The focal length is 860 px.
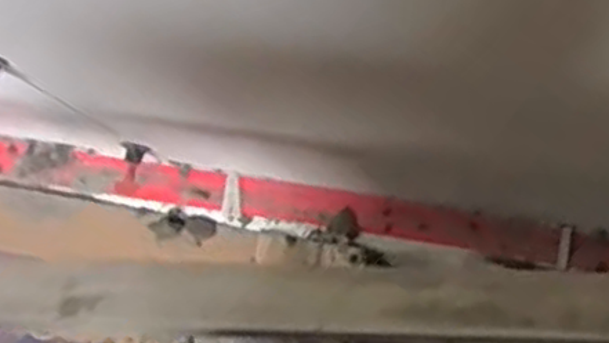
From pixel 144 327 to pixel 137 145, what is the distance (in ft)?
1.187

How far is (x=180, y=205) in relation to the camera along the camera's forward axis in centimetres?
106.4

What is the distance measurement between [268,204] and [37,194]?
276 millimetres

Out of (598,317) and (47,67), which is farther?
(47,67)

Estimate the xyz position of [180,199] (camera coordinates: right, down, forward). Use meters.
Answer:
(-0.145, 0.033, 1.067)

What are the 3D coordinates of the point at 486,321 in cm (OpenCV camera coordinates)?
(13.6, 11.2, 63.6)

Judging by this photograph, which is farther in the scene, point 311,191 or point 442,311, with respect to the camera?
point 311,191

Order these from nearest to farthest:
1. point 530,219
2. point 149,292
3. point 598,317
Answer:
point 598,317
point 149,292
point 530,219

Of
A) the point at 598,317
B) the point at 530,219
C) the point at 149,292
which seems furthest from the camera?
the point at 530,219

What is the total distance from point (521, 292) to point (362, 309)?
0.120m

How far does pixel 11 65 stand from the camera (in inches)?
26.98

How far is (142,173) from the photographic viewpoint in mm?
1070

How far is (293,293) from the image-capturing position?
66.5 cm

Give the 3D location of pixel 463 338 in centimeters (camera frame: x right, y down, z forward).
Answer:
(11.7, 12.2, 62.8)

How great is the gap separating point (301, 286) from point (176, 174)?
44.0 centimetres

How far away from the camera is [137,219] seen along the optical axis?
1059mm

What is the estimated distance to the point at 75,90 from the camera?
73.3cm

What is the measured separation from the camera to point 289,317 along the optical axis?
65.9 centimetres

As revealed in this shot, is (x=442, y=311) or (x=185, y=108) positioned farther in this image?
(x=185, y=108)

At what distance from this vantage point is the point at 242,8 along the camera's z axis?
48.3 centimetres

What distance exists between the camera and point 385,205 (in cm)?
101.7

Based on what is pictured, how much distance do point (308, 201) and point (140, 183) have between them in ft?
0.662

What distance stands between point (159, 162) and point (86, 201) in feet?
0.313
